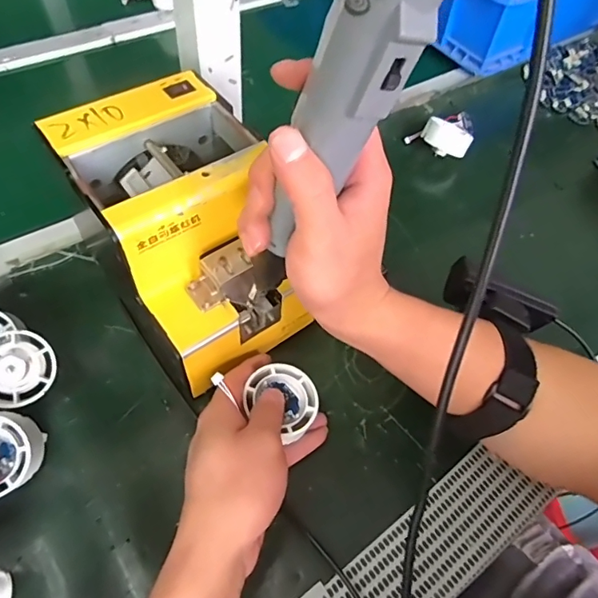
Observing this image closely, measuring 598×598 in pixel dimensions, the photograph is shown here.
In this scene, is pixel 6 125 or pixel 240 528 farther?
pixel 6 125

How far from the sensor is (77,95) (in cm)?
99.3

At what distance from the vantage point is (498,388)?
279 millimetres

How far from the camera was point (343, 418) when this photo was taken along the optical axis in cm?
37.0

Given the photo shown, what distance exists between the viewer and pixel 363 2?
0.162 m

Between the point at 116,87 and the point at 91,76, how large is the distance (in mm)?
50

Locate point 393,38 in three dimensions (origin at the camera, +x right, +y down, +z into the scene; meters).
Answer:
(0.033, -0.090, 0.163)

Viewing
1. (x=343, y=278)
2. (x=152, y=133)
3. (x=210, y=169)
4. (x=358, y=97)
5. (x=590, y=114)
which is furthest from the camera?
(x=590, y=114)

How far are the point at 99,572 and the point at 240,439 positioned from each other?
13.5cm

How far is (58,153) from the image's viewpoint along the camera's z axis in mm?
306

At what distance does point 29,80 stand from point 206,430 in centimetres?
97.2

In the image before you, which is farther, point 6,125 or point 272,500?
point 6,125

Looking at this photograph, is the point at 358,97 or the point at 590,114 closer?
the point at 358,97

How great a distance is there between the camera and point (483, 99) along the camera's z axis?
2.005ft

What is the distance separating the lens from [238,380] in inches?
13.16

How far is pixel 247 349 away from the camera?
36.7cm

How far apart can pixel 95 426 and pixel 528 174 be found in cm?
51.4

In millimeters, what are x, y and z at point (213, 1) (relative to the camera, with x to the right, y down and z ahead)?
(-66, -227, 359)

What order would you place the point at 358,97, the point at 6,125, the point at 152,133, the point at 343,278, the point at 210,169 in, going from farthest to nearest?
the point at 6,125 > the point at 152,133 > the point at 210,169 > the point at 343,278 > the point at 358,97

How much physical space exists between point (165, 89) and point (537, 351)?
12.57 inches

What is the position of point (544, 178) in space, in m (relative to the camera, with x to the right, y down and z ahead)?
(0.280, -0.137, 0.537)

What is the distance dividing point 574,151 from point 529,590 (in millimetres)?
503

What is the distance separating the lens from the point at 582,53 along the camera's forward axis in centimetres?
68.1
